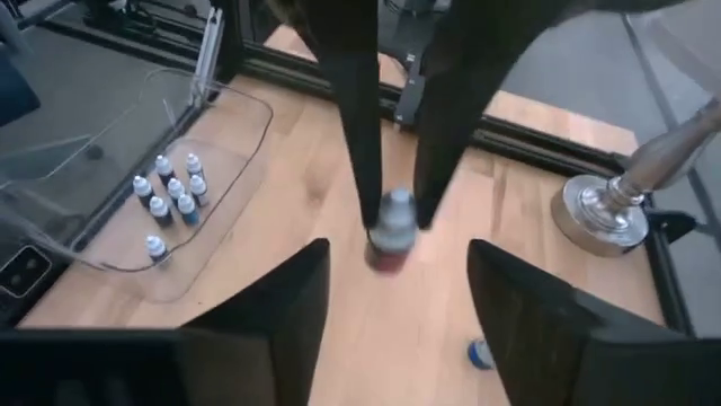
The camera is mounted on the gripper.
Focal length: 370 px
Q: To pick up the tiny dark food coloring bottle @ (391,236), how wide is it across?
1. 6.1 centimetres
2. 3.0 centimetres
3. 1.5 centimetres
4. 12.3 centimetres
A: 3
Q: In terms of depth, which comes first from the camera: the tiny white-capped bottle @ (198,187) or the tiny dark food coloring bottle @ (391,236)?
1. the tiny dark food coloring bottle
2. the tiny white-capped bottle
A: 1
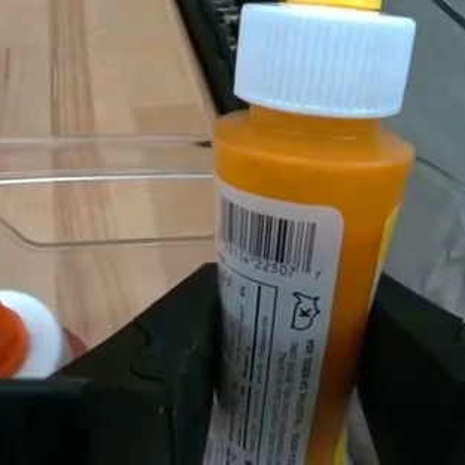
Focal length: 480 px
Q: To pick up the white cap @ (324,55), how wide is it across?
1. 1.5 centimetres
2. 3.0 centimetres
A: 1
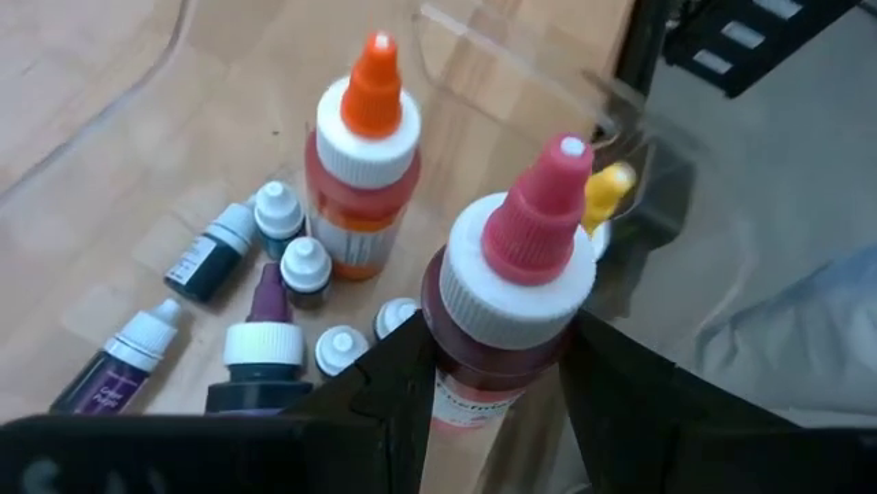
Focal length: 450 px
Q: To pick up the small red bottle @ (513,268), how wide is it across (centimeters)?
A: 2.7 centimetres
